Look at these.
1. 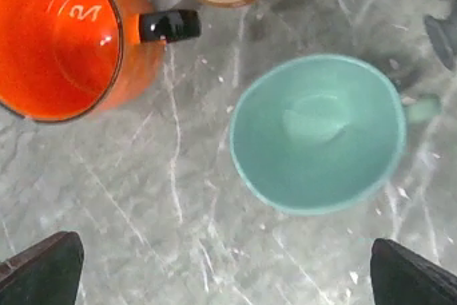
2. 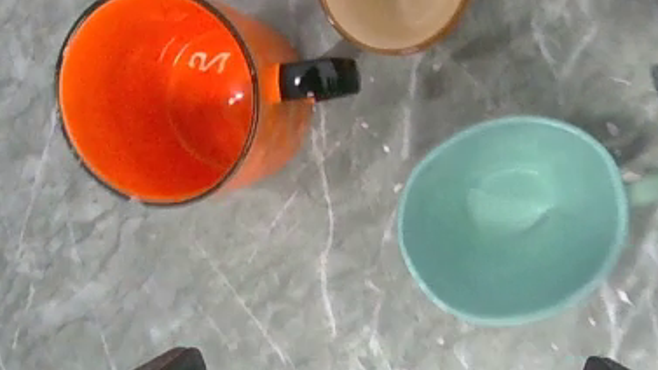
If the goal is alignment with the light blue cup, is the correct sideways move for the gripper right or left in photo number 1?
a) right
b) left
a
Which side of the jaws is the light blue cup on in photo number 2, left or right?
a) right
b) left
a
